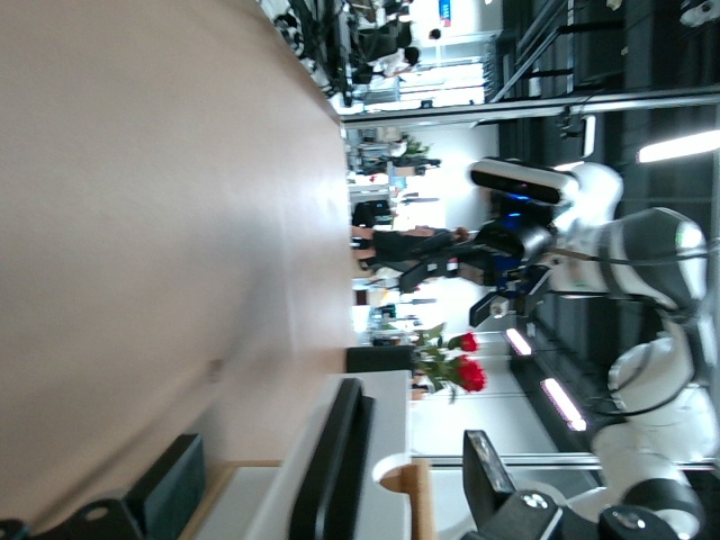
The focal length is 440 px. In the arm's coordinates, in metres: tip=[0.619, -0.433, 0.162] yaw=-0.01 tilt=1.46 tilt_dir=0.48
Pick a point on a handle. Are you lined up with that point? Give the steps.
Handle: at (326, 473)
Going straight down, the gripper lands: left of the picture
Gap right in the picture: about 0.055 m
Gap up in the picture: about -0.013 m
Picture right, in the arm's axes = (cos(yaw), sin(yaw)) = (cos(-0.01), sin(-0.01)) = (1.000, -0.010)
Picture up, in the arm's axes = (-sin(yaw), cos(yaw)) = (0.010, 1.000)
Move = gap right * picture right + gap up * picture up = 0.055 * (1.000, -0.010) + (-0.013) * (0.010, 1.000) = (0.055, -0.014) m
Goal = tip + move = (0.619, -0.433) + (0.055, -0.014) = (0.674, -0.447) m
Distance to move = sqrt(0.055^2 + (-0.014)^2) = 0.057 m
Lined up (within 0.02 m)? 0.057 >= 0.02, so no
